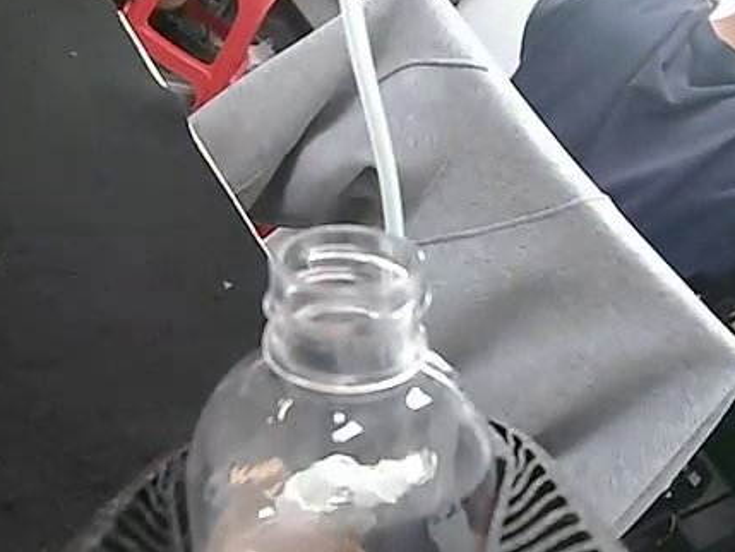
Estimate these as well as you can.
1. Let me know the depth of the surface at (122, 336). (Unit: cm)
The surface at (122, 336) is at a depth of 48.3 cm.
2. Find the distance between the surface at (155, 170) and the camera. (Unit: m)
The camera is separated from the surface at (155, 170) by 0.610 m.
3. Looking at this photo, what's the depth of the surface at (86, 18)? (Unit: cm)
The distance from the camera to the surface at (86, 18) is 68.9 cm.
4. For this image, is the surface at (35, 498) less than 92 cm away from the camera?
Yes.
